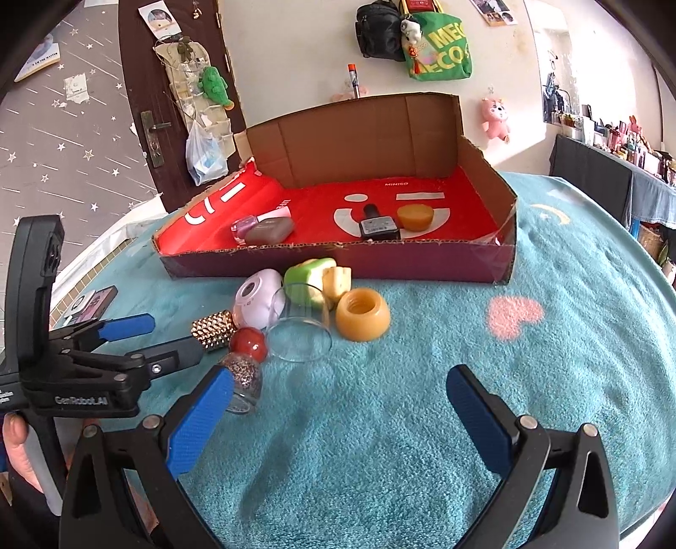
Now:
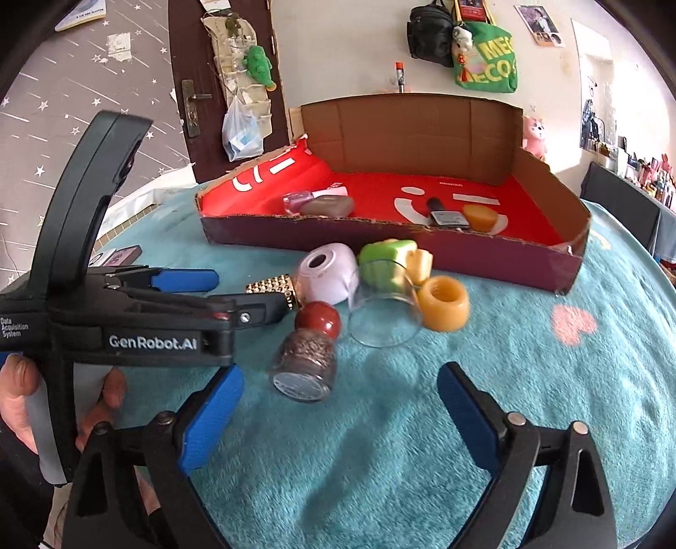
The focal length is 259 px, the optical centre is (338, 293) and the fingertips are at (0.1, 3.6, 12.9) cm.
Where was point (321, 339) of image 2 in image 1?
[244, 361]
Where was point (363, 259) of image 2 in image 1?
[286, 282]
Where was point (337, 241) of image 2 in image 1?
[267, 267]
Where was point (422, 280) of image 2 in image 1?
[339, 295]
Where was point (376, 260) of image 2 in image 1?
[293, 284]
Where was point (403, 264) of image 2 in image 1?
[316, 284]
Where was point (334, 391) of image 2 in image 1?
[260, 404]
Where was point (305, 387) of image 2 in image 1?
[236, 402]
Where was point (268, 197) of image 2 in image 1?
[220, 226]
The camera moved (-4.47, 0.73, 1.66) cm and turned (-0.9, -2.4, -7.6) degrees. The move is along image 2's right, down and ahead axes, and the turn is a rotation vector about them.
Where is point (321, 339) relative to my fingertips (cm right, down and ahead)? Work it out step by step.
In image 1: (244, 361)
Lens distortion: too large to triangulate
Estimated depth ≈ 12.4 cm
Right of the camera = (x − centre x) × depth ÷ focal length = (321 − 338) × 12.4 ÷ 259 = -0.8 cm
Down from the camera = (y − centre y) × depth ÷ focal length = (339 − 293) × 12.4 ÷ 259 = 2.2 cm
From the fingertips = (right, down, depth) − fingertips = (-0.8, 2.2, 12.4) − (0.1, 3.6, 12.9) = (-0.9, -1.4, -0.5) cm
Between the fingers? maybe
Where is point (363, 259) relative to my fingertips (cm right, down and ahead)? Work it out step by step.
In image 1: (286, 282)
Lens distortion: small
Without the rotation = (286, 282) rotated by (0.9, 2.4, 7.6) degrees = (299, 272)
Disparity in x = 299 − 363 = -64 px
Pixels from centre = 299 − 338 = -39 px
Depth = (focal length × move right − pixels from centre × move ahead) ÷ disparity = (259 × (-4.47) − (-39) × 1.66) ÷ (-64) = (-1157.73 − (-64.74)) ÷ (-64) = -1092.99 ÷ (-64) = 17.1 cm
Right of the camera = (x − centre x) × depth ÷ focal length = (363 − 338) × 17.1 ÷ 259 = 1.7 cm
Down from the camera = (y − centre y) × depth ÷ focal length = (259 − 293) × 17.1 ÷ 259 = -2.2 cm
From the fingertips = (right, down, depth) − fingertips = (1.7, -2.2, 17.1) − (0.1, 3.6, 12.9) = (1.6, -5.8, 4.2) cm
Between the fingers? no
